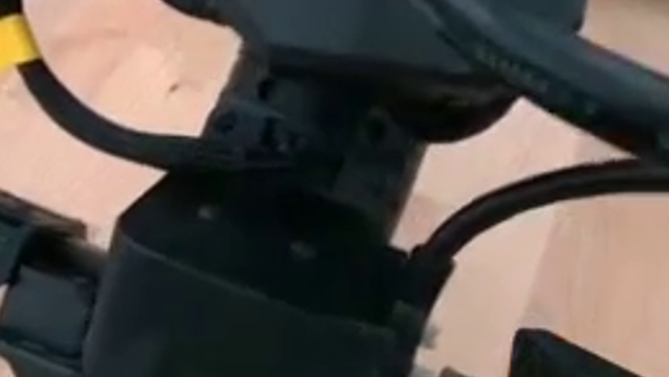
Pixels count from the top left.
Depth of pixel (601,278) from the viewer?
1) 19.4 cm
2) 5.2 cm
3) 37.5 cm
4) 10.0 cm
3
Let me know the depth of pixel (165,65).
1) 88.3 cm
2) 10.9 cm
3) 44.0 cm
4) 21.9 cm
3
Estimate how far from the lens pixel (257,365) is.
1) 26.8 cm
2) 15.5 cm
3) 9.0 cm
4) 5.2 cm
2
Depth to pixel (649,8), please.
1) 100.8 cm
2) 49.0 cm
2
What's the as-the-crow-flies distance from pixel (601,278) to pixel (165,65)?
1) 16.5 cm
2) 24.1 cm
2
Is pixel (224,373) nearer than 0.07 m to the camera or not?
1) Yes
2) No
2
